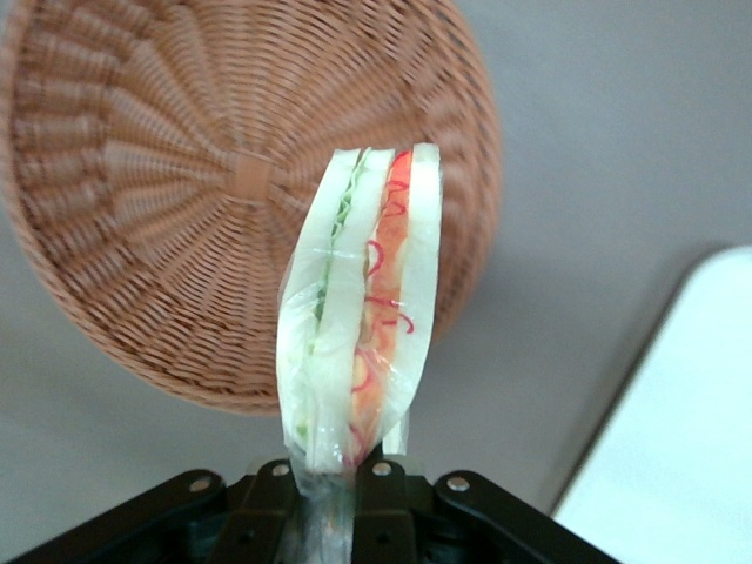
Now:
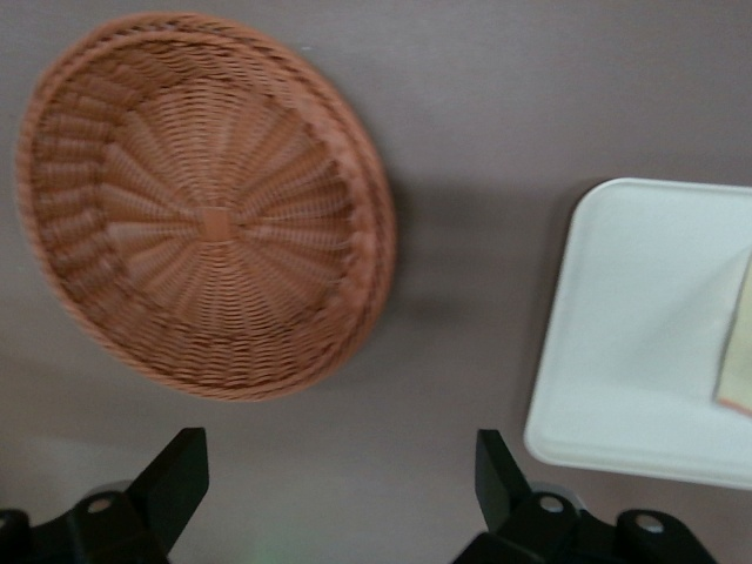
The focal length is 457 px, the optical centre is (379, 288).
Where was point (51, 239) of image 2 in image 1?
[25, 135]
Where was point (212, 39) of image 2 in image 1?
out of view
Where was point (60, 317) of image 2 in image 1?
[4, 246]
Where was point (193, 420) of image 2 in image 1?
[140, 417]
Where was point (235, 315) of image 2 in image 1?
[238, 298]
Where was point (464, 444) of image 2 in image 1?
hidden
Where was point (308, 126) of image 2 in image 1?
[406, 85]
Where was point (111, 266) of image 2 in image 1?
[94, 195]
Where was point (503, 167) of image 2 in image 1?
[622, 199]
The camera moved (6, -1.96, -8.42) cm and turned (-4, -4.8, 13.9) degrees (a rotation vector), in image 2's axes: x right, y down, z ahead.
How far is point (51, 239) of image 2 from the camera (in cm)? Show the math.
Match in image 1: (25, 135)
Lens distortion: small
Corrected for the turn = (25, 135) rotated by (4, 4.8, -13.9) degrees = (48, 192)
Disparity in y = 192 - 239 = -47 px
Pixels from centre = 192 - 288 = -96 px
Depth = (focal length · move down - pixels from centre · move ahead) / disparity = (457 · (-1.96) - (-96) · (-8.42)) / (-47) = (-895.72 - 808.32) / (-47) = -1704.04 / (-47) = 36.3 cm
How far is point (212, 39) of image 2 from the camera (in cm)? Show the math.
Match in image 1: out of view, so can't triangulate
Depth by eye ≈ 28.6 cm
